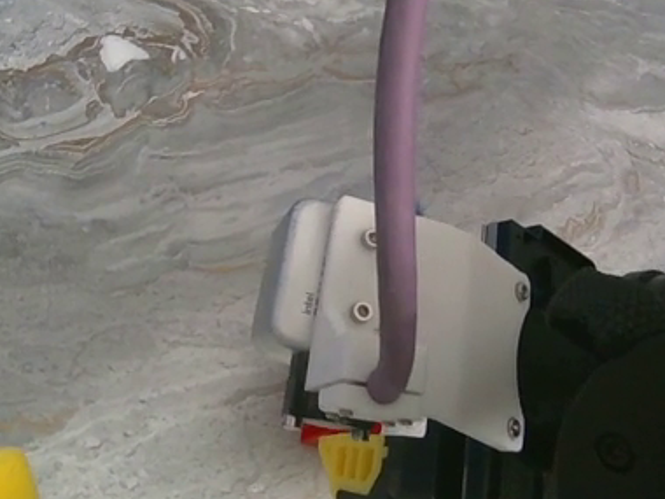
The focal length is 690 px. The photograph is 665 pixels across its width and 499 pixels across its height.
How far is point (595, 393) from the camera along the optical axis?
109mm

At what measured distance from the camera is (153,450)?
0.897ft

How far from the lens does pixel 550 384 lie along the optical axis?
18.5cm

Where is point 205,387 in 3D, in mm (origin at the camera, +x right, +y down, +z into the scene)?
(-52, 57, 290)

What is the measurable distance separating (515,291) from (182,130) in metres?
0.189

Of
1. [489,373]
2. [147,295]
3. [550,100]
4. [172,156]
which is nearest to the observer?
[489,373]

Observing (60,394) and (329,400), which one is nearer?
(329,400)

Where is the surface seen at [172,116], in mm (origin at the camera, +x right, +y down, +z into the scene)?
(-75, -62, 323)

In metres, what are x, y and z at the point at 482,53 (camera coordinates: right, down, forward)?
(0.094, -0.123, 0.424)

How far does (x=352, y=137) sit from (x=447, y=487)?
0.208 metres

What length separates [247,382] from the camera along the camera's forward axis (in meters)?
0.297

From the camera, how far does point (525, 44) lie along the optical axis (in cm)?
44.5

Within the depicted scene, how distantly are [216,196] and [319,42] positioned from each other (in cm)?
11.4

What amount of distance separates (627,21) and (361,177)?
28.9 centimetres

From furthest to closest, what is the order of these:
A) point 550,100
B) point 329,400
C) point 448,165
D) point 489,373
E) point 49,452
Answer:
point 550,100
point 448,165
point 49,452
point 489,373
point 329,400

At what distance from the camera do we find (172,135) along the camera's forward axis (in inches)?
12.59

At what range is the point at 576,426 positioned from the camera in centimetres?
11.2

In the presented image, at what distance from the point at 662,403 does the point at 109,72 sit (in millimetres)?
284

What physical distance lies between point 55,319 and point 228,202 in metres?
0.091

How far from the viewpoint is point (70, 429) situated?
26.4 centimetres

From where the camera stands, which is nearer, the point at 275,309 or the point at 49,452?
the point at 275,309

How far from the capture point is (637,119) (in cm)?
47.0

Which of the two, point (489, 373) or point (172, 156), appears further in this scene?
point (172, 156)
